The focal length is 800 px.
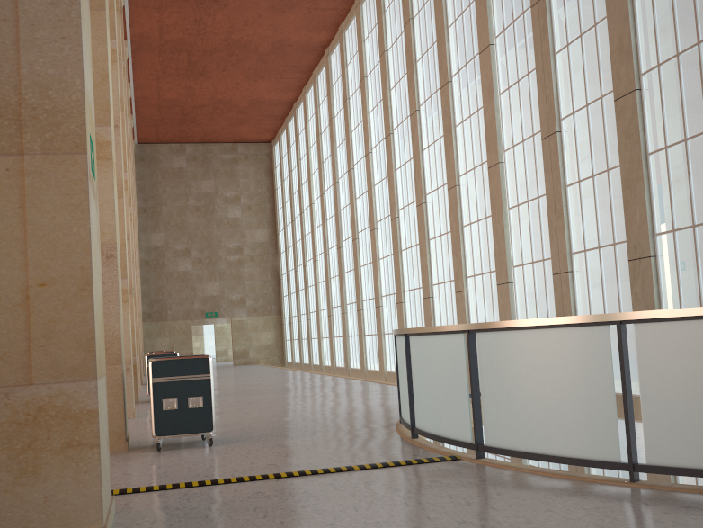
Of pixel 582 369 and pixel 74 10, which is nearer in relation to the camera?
pixel 74 10

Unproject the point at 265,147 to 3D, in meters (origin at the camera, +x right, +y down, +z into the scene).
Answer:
(-6.78, -9.13, 62.79)

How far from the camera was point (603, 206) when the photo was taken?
1840 cm

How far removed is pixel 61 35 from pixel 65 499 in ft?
13.8

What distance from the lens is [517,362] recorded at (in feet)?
31.3

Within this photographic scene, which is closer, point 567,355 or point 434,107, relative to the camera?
point 567,355

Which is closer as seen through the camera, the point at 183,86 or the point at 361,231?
the point at 361,231

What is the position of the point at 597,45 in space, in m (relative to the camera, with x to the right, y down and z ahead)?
(5.58, -4.96, 18.39)

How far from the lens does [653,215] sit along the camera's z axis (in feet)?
54.5

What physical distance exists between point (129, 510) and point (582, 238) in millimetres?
13891

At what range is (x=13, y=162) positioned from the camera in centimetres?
712

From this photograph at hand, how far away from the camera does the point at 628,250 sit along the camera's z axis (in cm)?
1727

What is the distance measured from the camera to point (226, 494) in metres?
8.96

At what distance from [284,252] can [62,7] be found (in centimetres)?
5295

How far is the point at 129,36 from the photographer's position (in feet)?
130

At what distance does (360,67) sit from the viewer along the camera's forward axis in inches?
1460

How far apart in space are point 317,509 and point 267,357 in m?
54.0

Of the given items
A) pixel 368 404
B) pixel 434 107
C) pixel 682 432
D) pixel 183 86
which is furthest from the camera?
pixel 183 86

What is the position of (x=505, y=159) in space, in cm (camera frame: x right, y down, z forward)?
(444, -300, 2317)

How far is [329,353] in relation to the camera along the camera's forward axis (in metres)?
46.7

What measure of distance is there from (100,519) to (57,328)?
1737mm

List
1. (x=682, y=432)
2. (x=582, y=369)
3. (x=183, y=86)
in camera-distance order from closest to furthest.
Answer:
(x=682, y=432) → (x=582, y=369) → (x=183, y=86)

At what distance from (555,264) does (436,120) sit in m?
9.80
